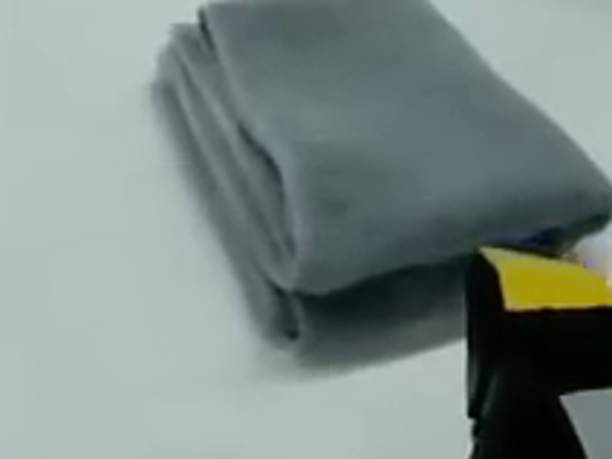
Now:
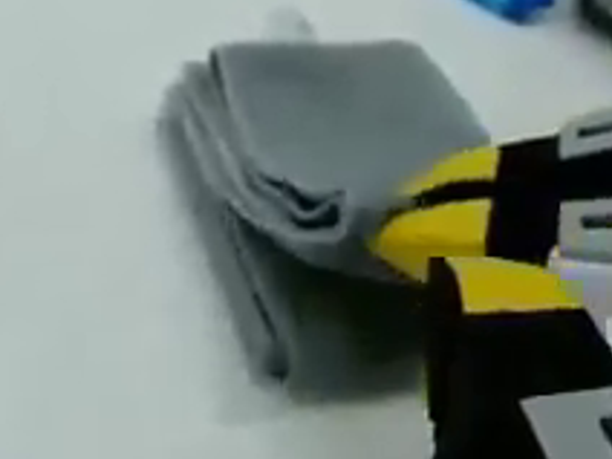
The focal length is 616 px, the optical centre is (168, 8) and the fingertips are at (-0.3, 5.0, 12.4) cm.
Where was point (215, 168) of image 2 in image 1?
[210, 131]
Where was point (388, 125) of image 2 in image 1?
[385, 70]
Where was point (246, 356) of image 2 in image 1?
[254, 316]
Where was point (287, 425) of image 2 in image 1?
[299, 384]
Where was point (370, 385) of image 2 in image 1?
[389, 341]
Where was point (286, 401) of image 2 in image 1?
[299, 360]
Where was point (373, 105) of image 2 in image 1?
[369, 51]
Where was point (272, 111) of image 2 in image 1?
[265, 66]
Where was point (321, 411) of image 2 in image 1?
[336, 368]
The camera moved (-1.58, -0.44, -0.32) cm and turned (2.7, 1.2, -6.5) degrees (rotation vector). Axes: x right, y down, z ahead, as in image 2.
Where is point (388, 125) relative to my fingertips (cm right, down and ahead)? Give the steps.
In image 1: (385, 70)
Lens distortion: too large to triangulate
Depth by eye ≈ 28.8 cm
Right of the camera ≈ 10.9 cm
Down from the camera ≈ 5.8 cm
Offset = (right, down, depth) − fingertips = (10.9, 5.8, 28.8) − (-0.3, 5.0, 12.4) = (11.2, 0.8, 16.4) cm
Between the fingers? no
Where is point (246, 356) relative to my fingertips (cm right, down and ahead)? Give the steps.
In image 1: (254, 316)
Lens distortion: too large to triangulate
Depth by eye ≈ 20.1 cm
Right of the camera ≈ 2.9 cm
Down from the camera ≈ 13.0 cm
Offset = (right, down, depth) − fingertips = (2.9, 13.0, 20.1) − (-0.3, 5.0, 12.4) = (3.2, 8.0, 7.7) cm
Between the fingers? no
